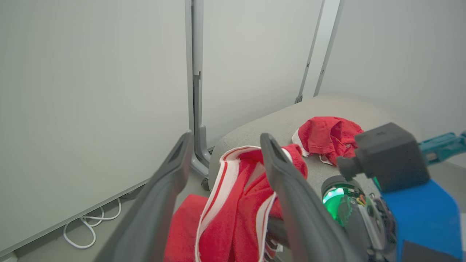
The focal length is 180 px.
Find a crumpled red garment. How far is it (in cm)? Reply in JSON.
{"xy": [327, 136], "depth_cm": 43.9}
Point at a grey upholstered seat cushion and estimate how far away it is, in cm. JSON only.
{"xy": [269, 122], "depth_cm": 69.8}
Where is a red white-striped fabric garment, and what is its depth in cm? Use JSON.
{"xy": [233, 218], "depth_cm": 14.7}
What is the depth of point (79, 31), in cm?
43.9
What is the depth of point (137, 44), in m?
0.552
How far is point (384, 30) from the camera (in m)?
1.058
